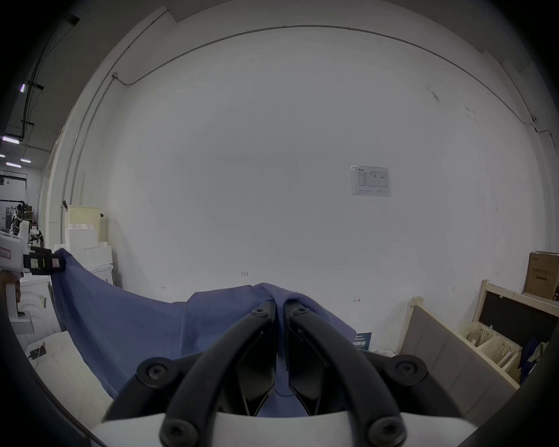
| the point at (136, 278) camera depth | 1045 millimetres |
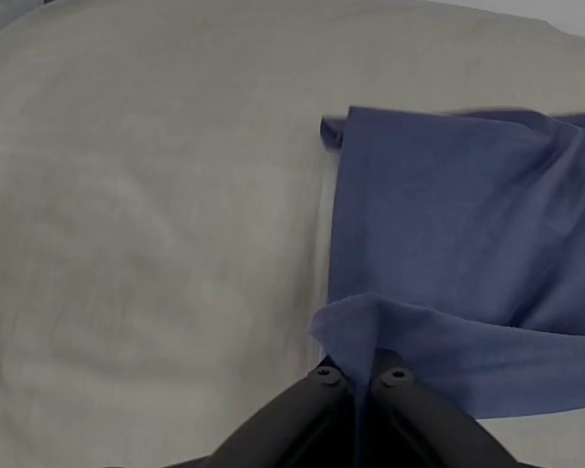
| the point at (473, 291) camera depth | 189 millimetres |
